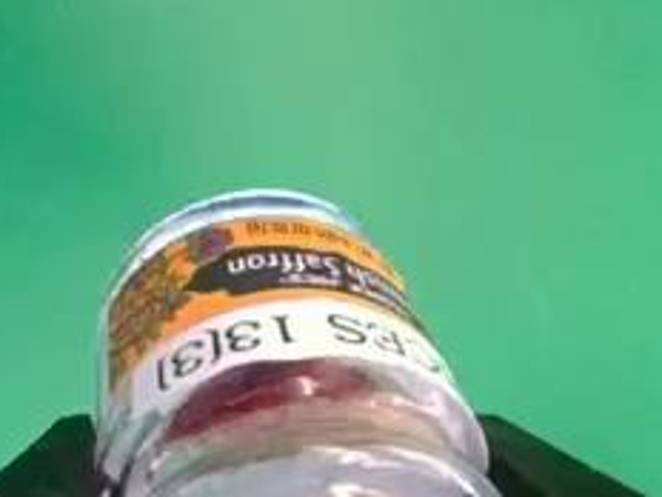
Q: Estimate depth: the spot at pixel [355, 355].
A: Depth: 83 millimeters.
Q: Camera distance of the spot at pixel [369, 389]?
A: Its depth is about 81 millimeters.
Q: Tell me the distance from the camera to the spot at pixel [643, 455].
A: Looks like 244 millimeters.
